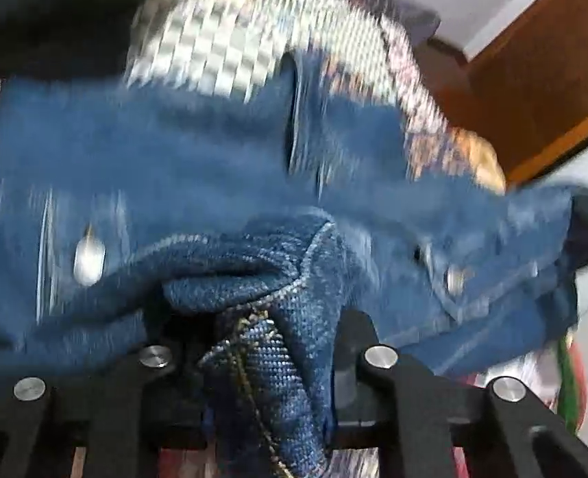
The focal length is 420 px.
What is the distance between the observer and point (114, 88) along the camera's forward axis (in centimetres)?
27.7

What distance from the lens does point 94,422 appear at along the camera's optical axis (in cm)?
6.5

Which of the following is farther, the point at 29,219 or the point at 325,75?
the point at 325,75

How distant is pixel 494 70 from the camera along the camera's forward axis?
77.60 inches

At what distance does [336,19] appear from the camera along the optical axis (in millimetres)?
561

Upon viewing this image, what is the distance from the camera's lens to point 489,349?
11.48 inches

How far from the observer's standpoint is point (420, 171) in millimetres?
496

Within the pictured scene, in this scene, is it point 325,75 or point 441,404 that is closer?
point 441,404

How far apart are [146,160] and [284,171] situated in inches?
4.79

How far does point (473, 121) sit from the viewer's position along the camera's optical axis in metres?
1.904

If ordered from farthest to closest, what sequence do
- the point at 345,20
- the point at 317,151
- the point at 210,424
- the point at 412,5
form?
the point at 412,5 > the point at 345,20 > the point at 317,151 > the point at 210,424

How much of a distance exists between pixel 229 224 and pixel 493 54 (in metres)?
2.248

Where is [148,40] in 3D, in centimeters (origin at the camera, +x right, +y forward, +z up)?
(-12.3, 31.0, 16.4)

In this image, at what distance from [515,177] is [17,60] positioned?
1.436 meters

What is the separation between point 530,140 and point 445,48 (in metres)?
0.720

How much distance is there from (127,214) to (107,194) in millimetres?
18

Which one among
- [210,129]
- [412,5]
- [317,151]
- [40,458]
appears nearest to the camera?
[40,458]

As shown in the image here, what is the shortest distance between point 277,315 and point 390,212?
1.012 feet

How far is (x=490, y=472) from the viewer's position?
0.217ft

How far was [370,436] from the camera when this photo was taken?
0.259ft

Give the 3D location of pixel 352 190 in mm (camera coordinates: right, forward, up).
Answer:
(54, 384, 43)

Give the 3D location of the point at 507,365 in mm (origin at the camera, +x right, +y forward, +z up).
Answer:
(172, 301, -108)
